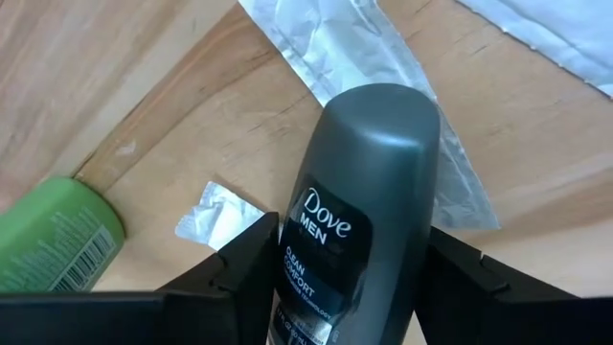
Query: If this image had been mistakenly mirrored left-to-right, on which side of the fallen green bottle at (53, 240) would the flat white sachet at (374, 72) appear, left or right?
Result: left
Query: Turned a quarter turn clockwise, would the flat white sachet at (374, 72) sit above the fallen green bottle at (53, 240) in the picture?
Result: no
